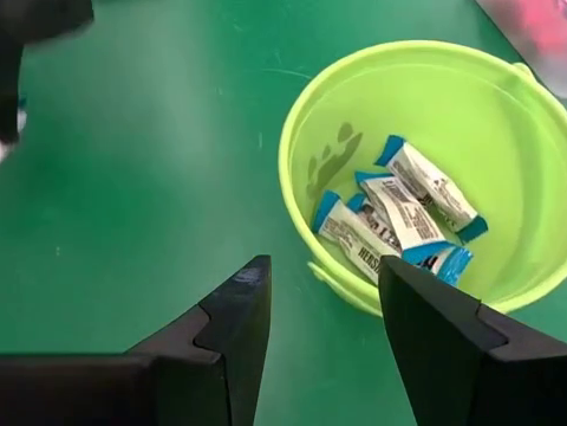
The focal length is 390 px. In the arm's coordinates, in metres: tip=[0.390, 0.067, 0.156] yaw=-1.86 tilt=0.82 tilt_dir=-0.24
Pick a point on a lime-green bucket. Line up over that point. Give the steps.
Lime-green bucket: pixel (444, 163)
Going straight down, the gripper lands at: (328, 347)
Offset right in the image ≈ 0.085 m
Offset up in the image ≈ 0.118 m
Image right, in the arm's axes = (cos(yaw), sin(yaw)) = (cos(-1.86), sin(-1.86)) = (-0.285, -0.958)
Image up, in the arm's axes = (-sin(yaw), cos(yaw)) = (0.958, -0.285)
Move = offset right × image right + offset up × image up = 0.085 × (-0.285, -0.958) + 0.118 × (0.958, -0.285) = (0.089, -0.115) m
Target = tip + move = (0.390, 0.067) + (0.089, -0.115) = (0.479, -0.048) m
Distance to move = √(0.089² + (-0.115)²) = 0.145 m
Lined up before moving (within 0.02 m)? 0.145 ≥ 0.02, so no
